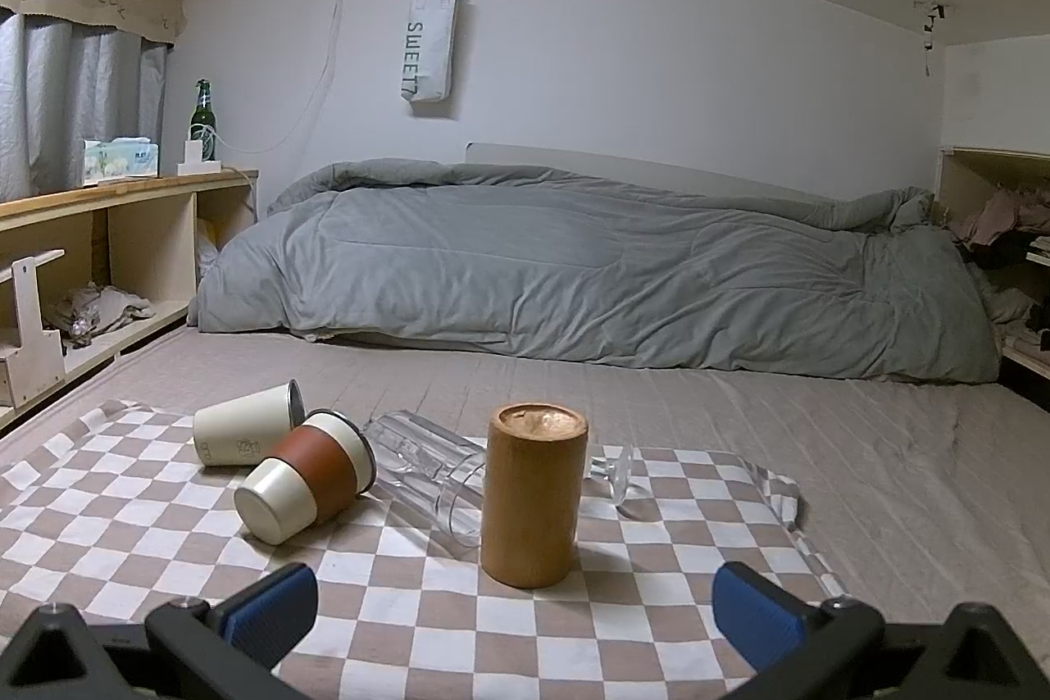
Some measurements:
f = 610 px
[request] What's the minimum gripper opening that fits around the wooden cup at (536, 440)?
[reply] 66 mm
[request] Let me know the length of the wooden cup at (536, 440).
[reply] 136 mm
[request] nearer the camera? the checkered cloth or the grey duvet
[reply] the checkered cloth
